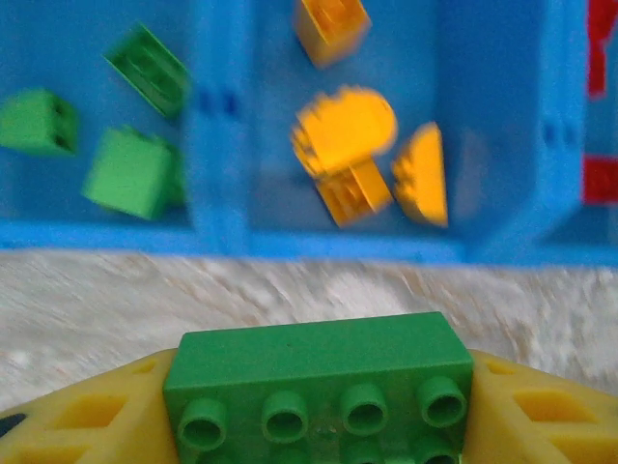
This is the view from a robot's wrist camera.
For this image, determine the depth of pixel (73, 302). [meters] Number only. 0.249
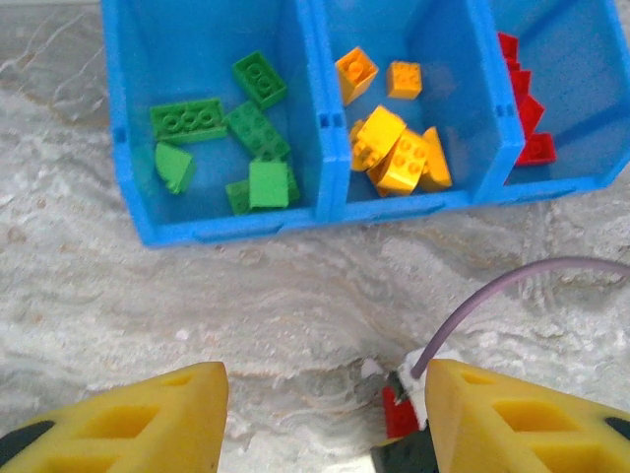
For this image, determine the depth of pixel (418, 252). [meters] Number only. 0.407
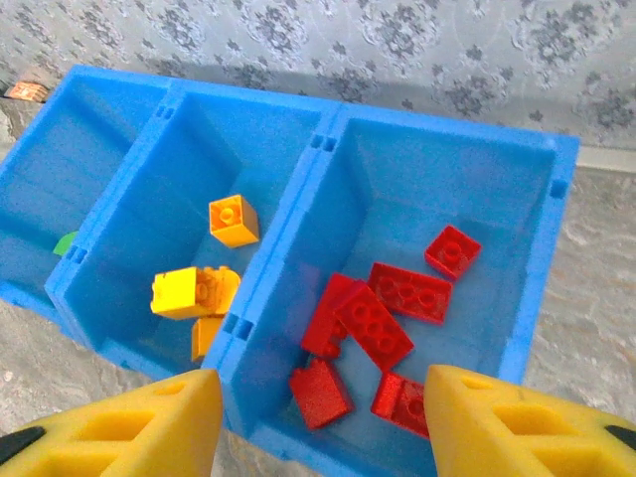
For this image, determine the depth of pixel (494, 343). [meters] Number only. 0.236
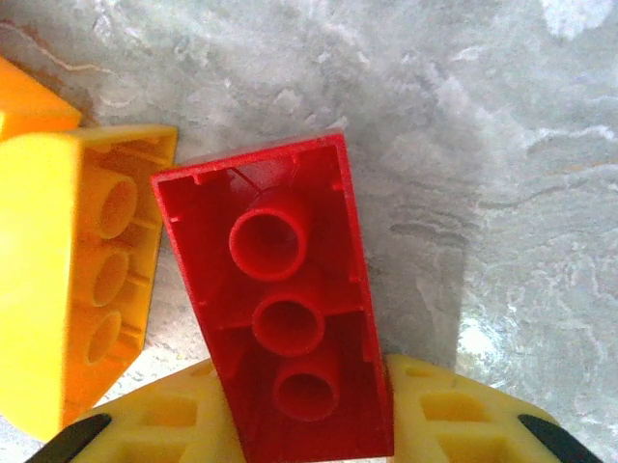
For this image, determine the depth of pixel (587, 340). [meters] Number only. 0.086
